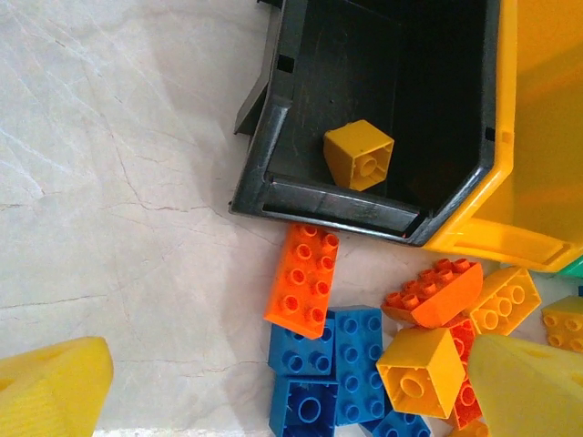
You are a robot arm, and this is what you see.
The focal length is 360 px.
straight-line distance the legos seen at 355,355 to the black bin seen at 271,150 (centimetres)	12.6
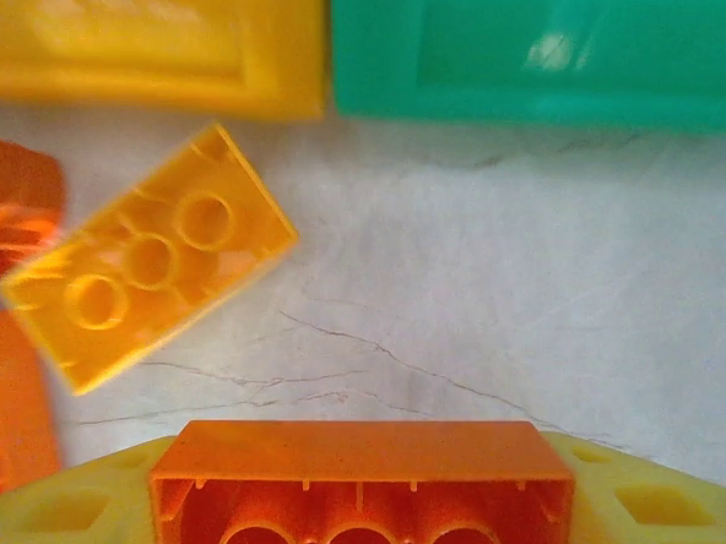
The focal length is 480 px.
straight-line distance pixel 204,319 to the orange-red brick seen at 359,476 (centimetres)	7.3
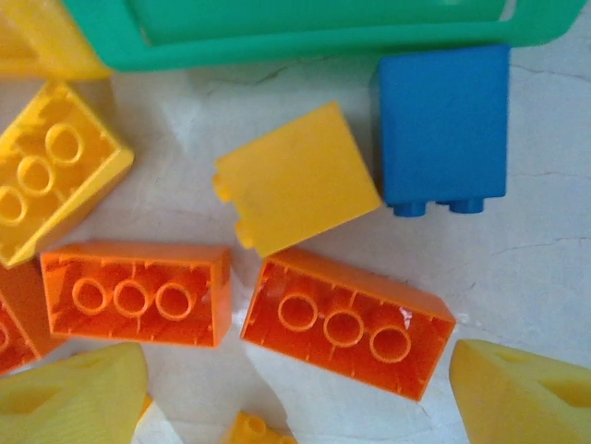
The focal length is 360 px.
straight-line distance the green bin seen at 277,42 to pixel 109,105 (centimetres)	7.9
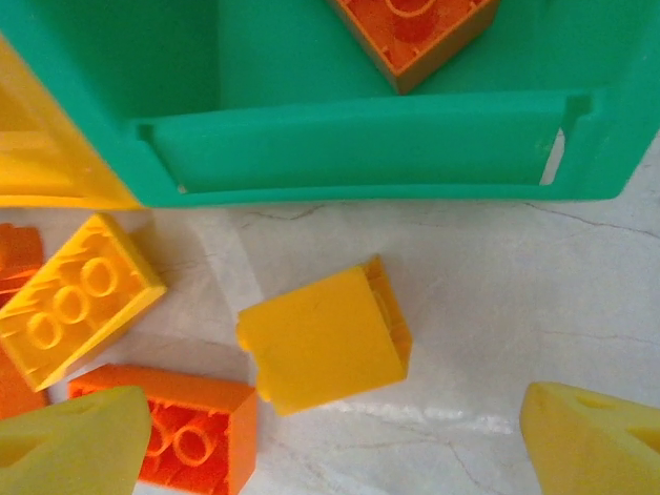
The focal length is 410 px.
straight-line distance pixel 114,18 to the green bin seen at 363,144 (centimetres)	6.3
